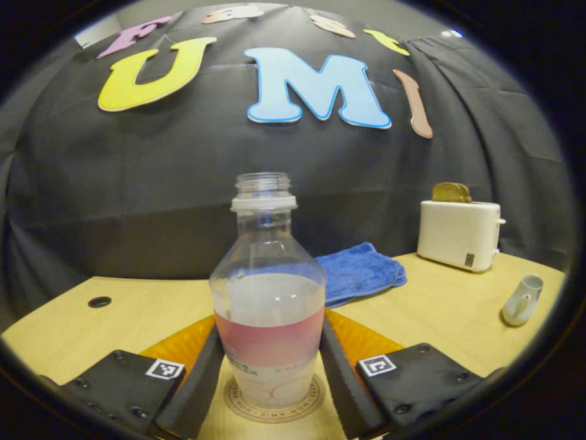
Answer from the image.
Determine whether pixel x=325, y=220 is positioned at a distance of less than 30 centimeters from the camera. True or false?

False

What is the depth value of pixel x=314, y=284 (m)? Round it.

0.09 meters

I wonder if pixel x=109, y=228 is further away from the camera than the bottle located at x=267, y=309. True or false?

True

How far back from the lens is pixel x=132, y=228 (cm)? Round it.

36 centimeters

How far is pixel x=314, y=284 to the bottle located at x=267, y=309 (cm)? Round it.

3 centimeters

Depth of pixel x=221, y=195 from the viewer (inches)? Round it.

16 inches

